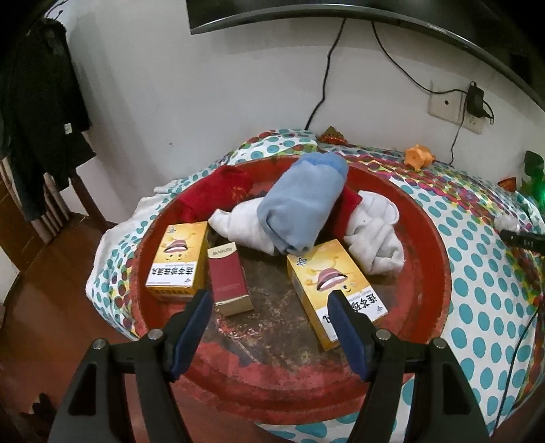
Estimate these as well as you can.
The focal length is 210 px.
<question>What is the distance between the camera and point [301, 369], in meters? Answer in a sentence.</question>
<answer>The depth of point [301, 369] is 0.137 m.</answer>
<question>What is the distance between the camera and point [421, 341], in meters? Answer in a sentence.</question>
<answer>The depth of point [421, 341] is 0.110 m.</answer>
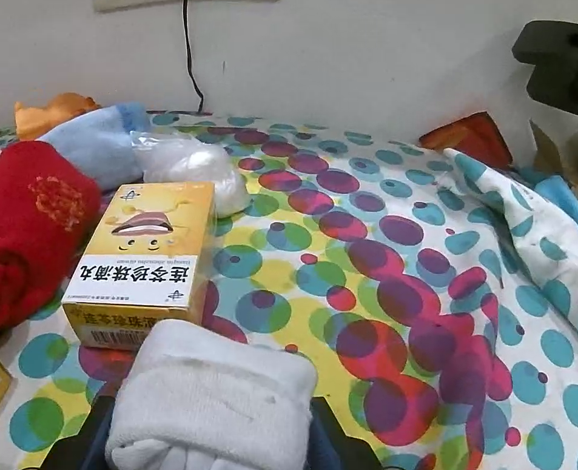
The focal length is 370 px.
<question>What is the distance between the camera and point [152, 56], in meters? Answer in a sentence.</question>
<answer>The depth of point [152, 56] is 0.309 m.</answer>
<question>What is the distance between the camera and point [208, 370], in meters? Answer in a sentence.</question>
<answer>The depth of point [208, 370] is 0.088 m.</answer>
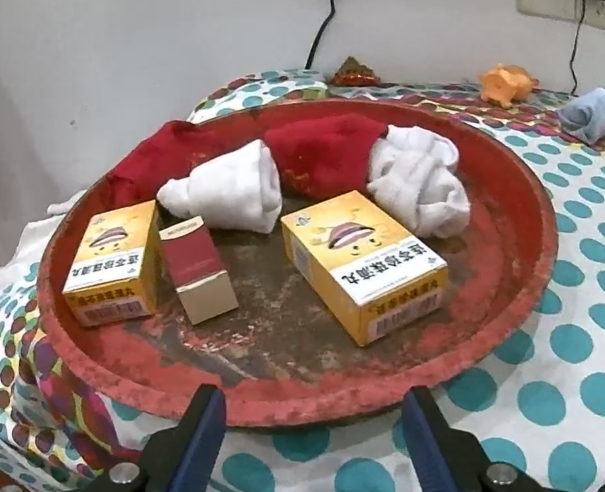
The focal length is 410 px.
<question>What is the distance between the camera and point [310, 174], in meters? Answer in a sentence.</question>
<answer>The depth of point [310, 174] is 0.285 m.</answer>
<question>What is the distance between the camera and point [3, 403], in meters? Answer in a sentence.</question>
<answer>The depth of point [3, 403] is 0.336 m.</answer>
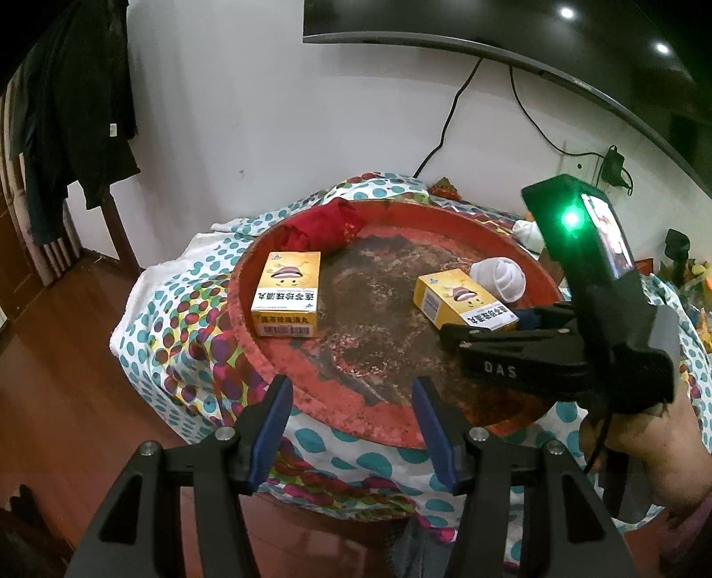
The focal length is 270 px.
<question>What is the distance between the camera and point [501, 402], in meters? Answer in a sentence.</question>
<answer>The depth of point [501, 402] is 0.179 m.</answer>
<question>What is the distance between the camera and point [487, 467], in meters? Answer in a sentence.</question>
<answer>The depth of point [487, 467] is 0.059 m.</answer>
